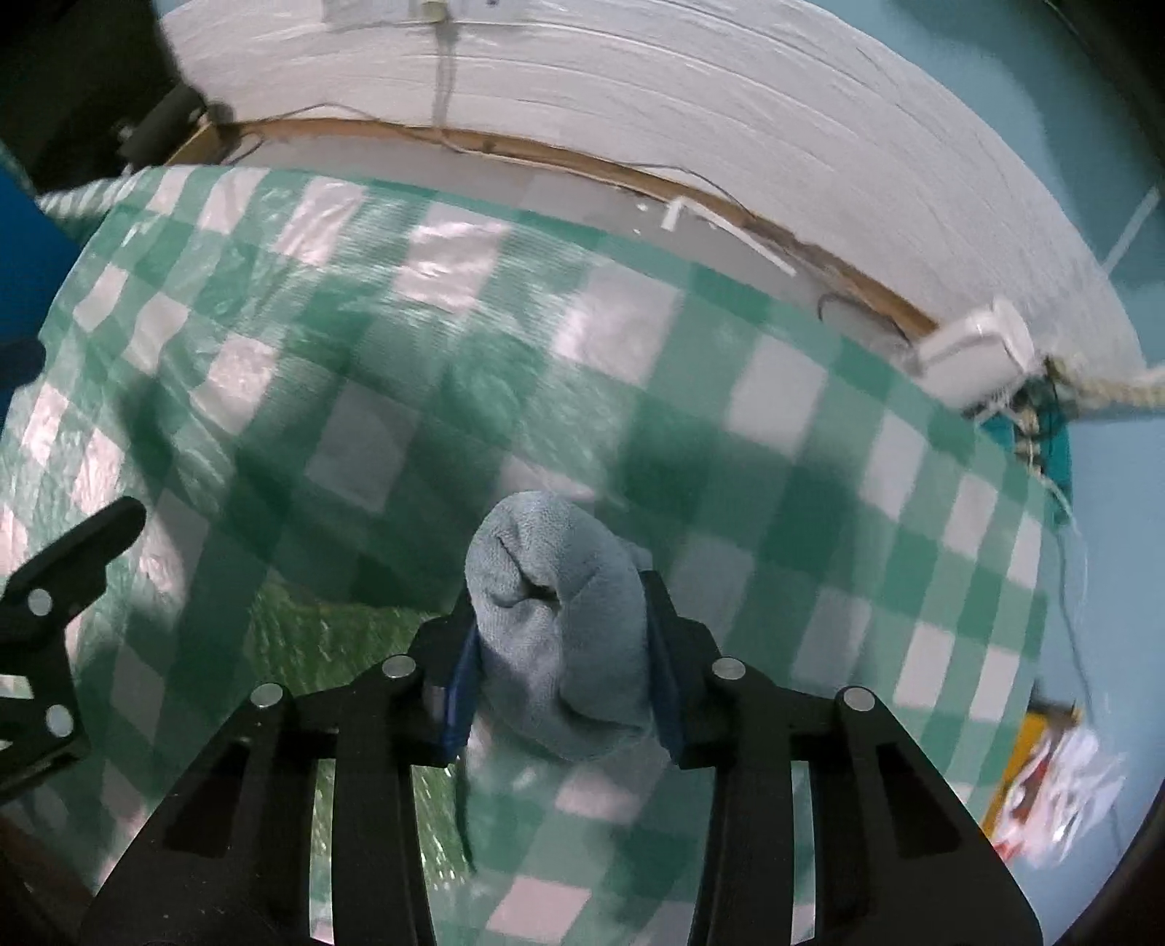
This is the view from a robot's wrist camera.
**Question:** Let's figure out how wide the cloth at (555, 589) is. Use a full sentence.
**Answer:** Side to side, the width of the cloth at (555, 589) is about 3.5 centimeters.

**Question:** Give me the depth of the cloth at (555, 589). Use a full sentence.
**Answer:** Seen from the camera, the cloth at (555, 589) lies at a depth of 8.8 centimeters.

